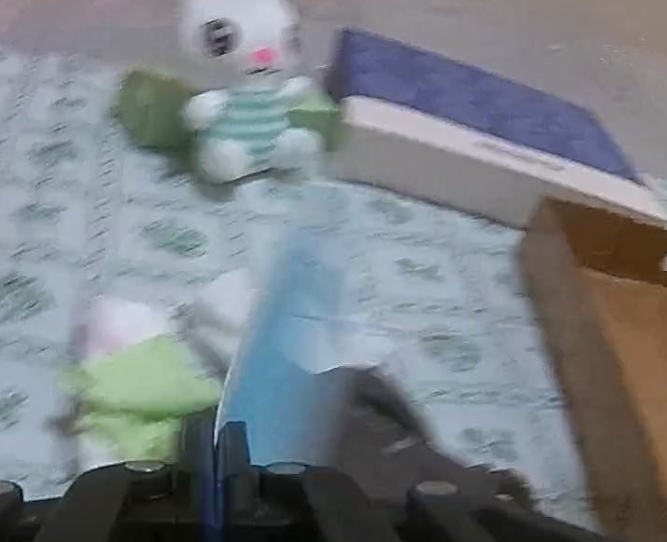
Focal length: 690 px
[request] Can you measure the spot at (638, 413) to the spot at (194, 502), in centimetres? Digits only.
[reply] 37.0
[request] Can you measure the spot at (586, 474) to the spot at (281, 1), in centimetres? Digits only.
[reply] 44.3
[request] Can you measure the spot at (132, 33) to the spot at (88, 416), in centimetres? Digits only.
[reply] 57.5
